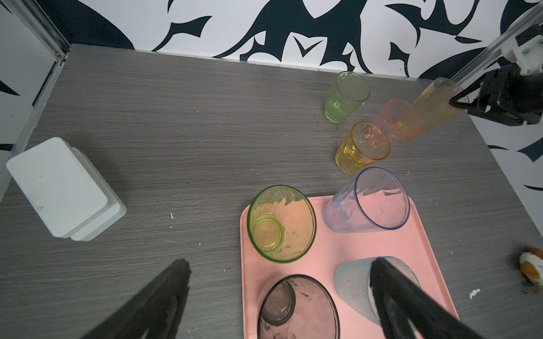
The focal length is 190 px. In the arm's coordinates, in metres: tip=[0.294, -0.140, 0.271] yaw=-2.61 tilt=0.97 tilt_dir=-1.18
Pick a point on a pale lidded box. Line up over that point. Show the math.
Pale lidded box: at (64, 187)
Where the gripper would land: (246, 271)
Offset right in the image ≈ -0.264 m
Offset up in the image ≈ 0.100 m
Image right, in the arm's axes = (cos(yaw), sin(yaw)) = (cos(-2.61), sin(-2.61)) = (-0.862, -0.507)
Image up, in the arm's axes = (-sin(yaw), cos(yaw)) = (0.507, -0.862)
Move = offset right × image right + offset up × image up = -0.264 × (-0.862, -0.507) + 0.100 × (0.507, -0.862) = (0.278, 0.048) m
Goal = tip + move = (0.294, -0.140) + (0.278, 0.048) = (0.572, -0.092) m
Length of the move = √(0.278² + 0.048²) = 0.282 m
Lined up to begin with (within 0.02 m)? 0.282 ≥ 0.02, so no
